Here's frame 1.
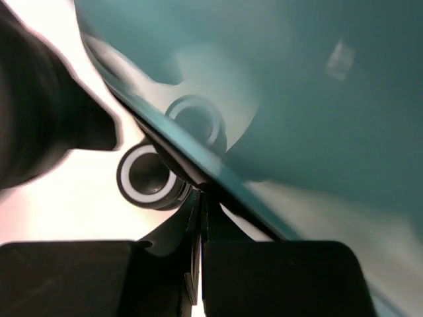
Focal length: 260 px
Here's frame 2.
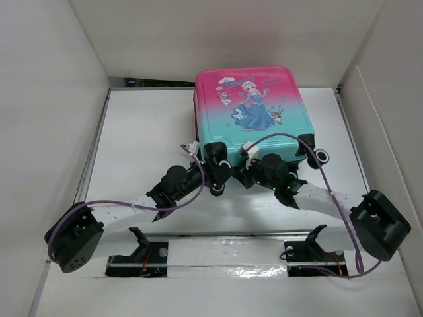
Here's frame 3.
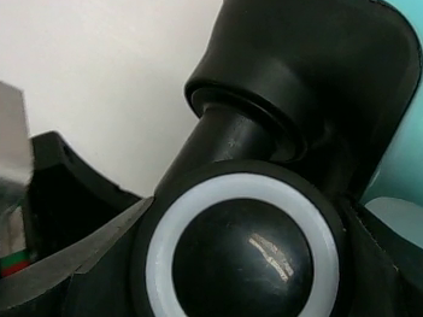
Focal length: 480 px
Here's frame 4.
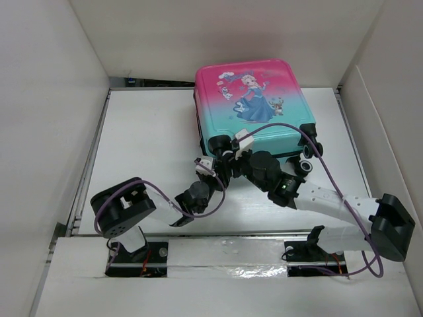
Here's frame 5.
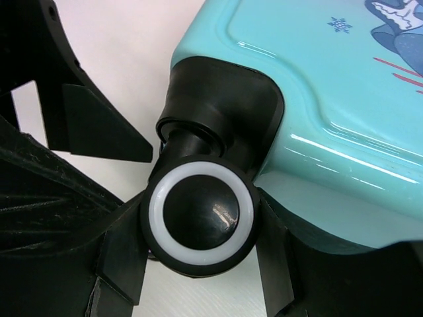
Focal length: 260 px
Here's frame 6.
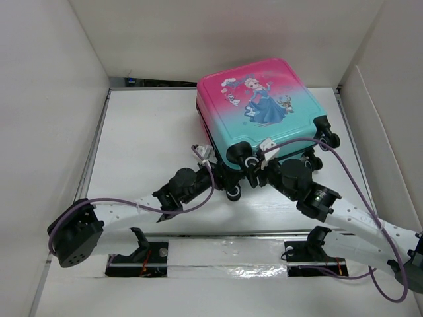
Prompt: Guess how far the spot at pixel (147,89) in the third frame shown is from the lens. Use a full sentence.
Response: The depth of the spot at pixel (147,89) in the third frame shown is 40.0 cm.

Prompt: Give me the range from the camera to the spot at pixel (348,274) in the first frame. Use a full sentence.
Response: The depth of the spot at pixel (348,274) in the first frame is 3.1 cm.

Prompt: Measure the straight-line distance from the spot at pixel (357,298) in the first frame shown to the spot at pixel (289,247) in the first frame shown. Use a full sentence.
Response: As the crow flies, the spot at pixel (357,298) in the first frame shown to the spot at pixel (289,247) in the first frame shown is 0.9 cm.

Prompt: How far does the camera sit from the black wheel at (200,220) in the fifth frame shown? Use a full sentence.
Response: Looking through the camera, the black wheel at (200,220) in the fifth frame shown is about 11.5 cm away.

